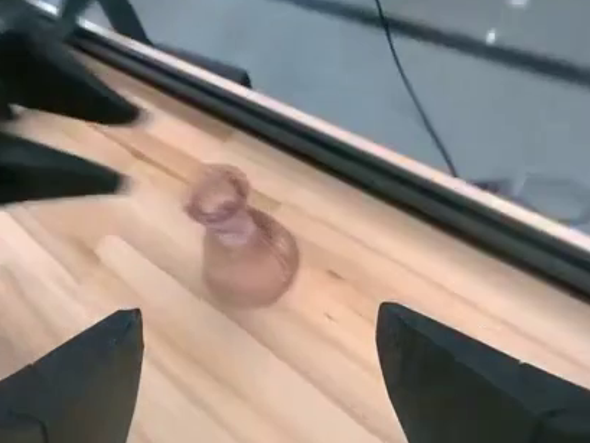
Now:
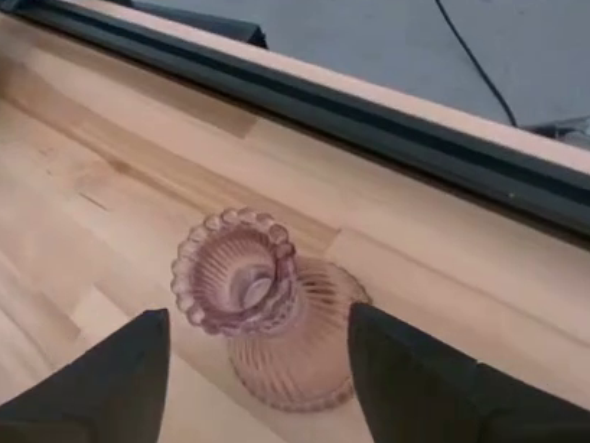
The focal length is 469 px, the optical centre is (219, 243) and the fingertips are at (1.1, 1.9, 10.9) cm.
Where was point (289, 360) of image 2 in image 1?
[238, 269]
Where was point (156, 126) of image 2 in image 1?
[165, 130]
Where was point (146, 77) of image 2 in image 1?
[159, 96]
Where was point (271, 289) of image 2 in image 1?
[232, 212]
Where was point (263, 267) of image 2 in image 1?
[232, 197]
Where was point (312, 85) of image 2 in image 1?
[276, 114]
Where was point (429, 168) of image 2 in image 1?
[356, 177]
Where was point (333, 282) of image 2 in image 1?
[274, 231]
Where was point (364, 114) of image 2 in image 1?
[310, 137]
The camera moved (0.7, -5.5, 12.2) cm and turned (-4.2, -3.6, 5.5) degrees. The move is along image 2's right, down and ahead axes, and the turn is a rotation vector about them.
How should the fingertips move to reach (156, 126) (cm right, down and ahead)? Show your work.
In image 1: (165, 130)
Lens distortion: small
With the camera's turn undone = (165, 130) rotated by (4.2, 3.6, -5.5) degrees = (181, 98)
Parallax in y = 98 - 126 = -28 px
Pixels from centre = 98 - 243 = -145 px
Depth = (focal length · move down - pixels from centre · move ahead) / parallax = (469 · (-5.5) - (-145) · 12.2) / (-28) = (-2579.5 - (-1769)) / (-28) = -810.5 / (-28) = 28.9 cm
Right of the camera = (x - centre x) · depth / focal length = (156 - 219) · 28.9 / 469 = -3.9 cm
Down from the camera = (y - centre y) · depth / focal length = (126 - 243) · 28.9 / 469 = -7.2 cm
Offset = (right, down, depth) - fingertips = (-3.9, -7.2, 28.9) - (1.1, 1.9, 10.9) = (-5.0, -9.1, 18.0) cm
Would the fingertips close on that exact spot? no
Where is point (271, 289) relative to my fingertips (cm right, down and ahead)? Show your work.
In image 1: (232, 212)
Lens distortion: small
With the camera's turn undone = (232, 212) rotated by (4.2, 3.6, -5.5) degrees = (257, 175)
Parallax in y = 175 - 289 = -114 px
Pixels from centre = 175 - 243 = -68 px
Depth = (focal length · move down - pixels from centre · move ahead) / parallax = (469 · (-5.5) - (-68) · 12.2) / (-114) = (-2579.5 - (-829.6)) / (-114) = -1749.9 / (-114) = 15.4 cm
Right of the camera = (x - centre x) · depth / focal length = (271 - 219) · 15.4 / 469 = 1.7 cm
Down from the camera = (y - centre y) · depth / focal length = (289 - 243) · 15.4 / 469 = 1.5 cm
Offset = (right, down, depth) - fingertips = (1.7, 1.5, 15.4) - (1.1, 1.9, 10.9) = (0.6, -0.4, 4.5) cm
Would the fingertips close on that exact spot? no
